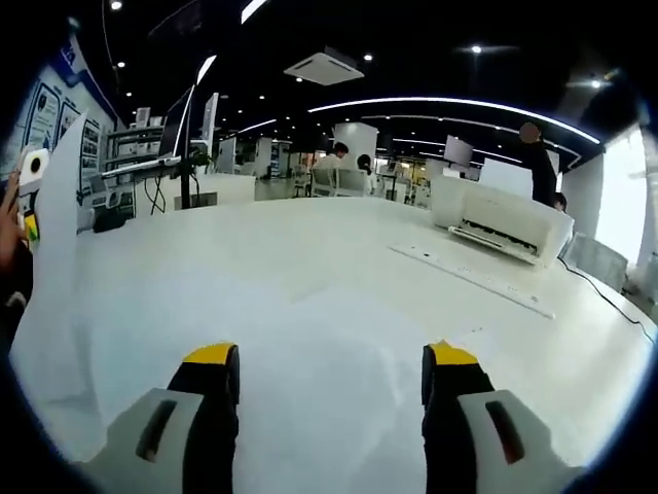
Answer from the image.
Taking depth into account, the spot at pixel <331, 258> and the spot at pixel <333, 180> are 302.3 centimetres apart.
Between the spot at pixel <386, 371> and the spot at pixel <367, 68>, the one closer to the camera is the spot at pixel <386, 371>.
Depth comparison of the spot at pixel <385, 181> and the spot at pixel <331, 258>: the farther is the spot at pixel <385, 181>.
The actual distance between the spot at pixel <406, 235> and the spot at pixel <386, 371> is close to 36.3 centimetres.
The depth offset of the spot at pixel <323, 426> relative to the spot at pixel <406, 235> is -36.0 centimetres.
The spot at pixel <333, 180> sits 311.7 centimetres from the camera.
